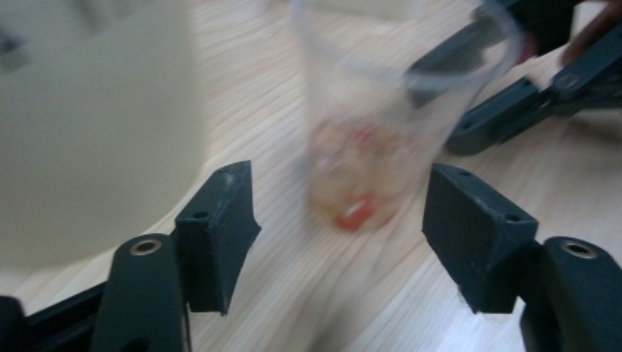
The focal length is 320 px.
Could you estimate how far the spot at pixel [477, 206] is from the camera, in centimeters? 7.7 centimeters
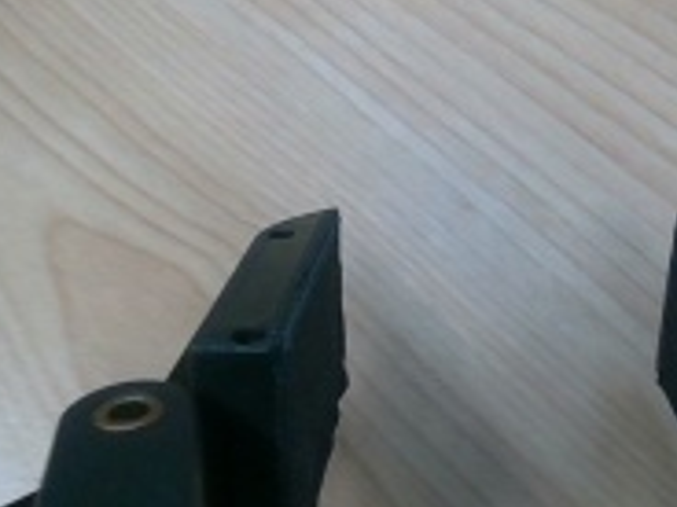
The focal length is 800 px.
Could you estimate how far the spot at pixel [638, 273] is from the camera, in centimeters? 12.2 centimeters
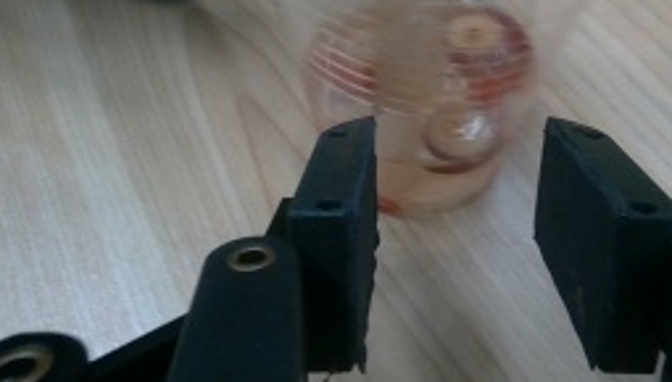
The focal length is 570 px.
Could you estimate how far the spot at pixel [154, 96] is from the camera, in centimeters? 16.6 centimeters
